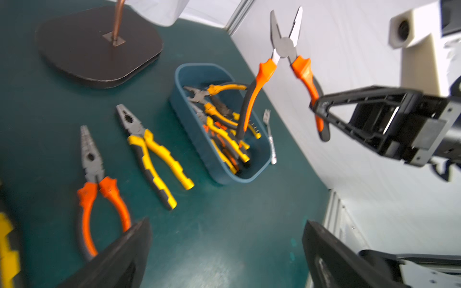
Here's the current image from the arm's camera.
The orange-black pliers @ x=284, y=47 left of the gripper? No.
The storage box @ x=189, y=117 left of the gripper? Yes.
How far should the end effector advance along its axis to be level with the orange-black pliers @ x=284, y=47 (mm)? 147 mm.
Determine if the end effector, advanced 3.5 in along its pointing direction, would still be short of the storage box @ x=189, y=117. Yes.
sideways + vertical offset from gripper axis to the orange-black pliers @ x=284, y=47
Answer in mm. 65 mm right, then 92 mm up.
